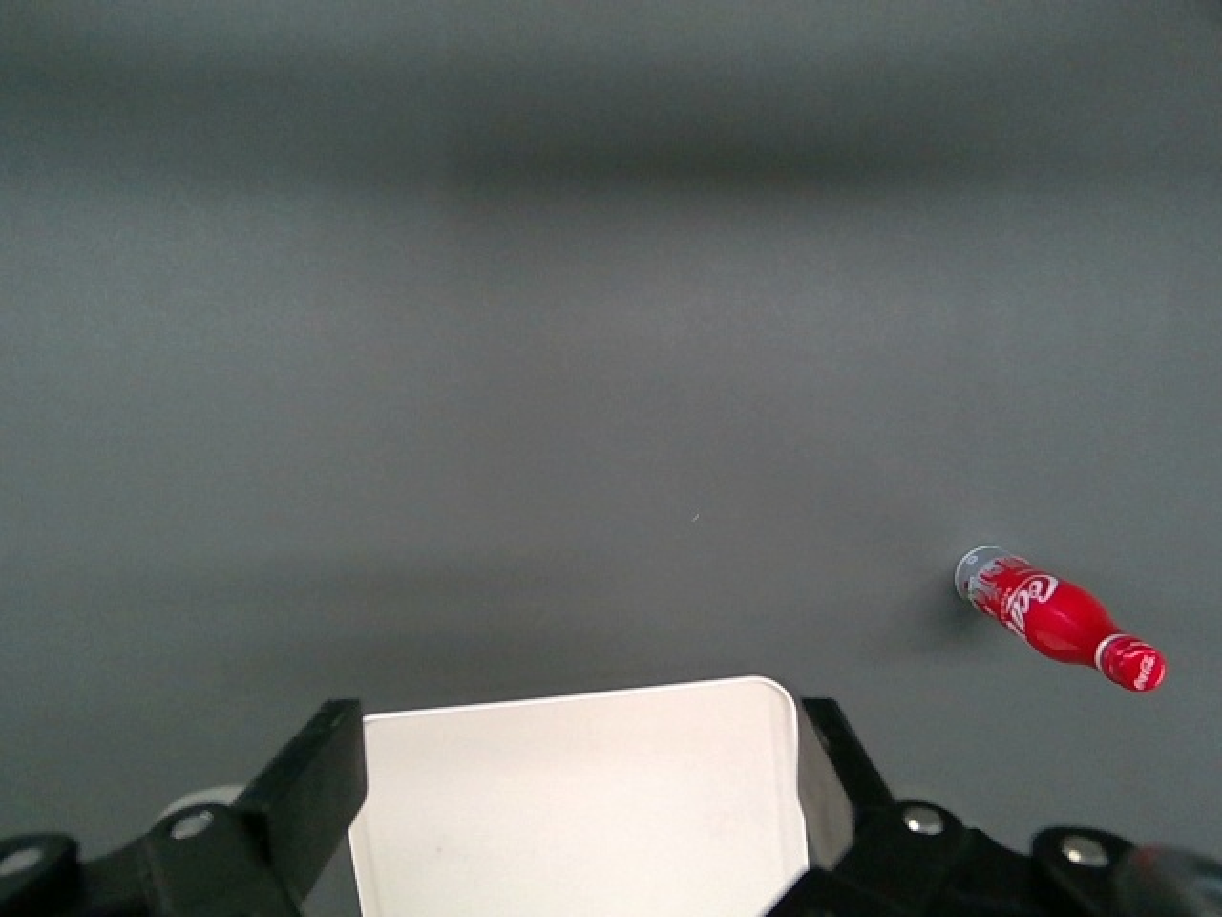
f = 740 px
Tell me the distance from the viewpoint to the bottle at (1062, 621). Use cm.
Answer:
It's roughly 46 centimeters from the lens.
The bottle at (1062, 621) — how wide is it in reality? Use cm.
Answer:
Probably around 5 centimeters.
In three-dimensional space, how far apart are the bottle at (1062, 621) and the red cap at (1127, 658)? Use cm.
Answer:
Close to 5 centimeters.
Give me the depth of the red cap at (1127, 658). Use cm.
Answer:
Estimated at 42 centimeters.
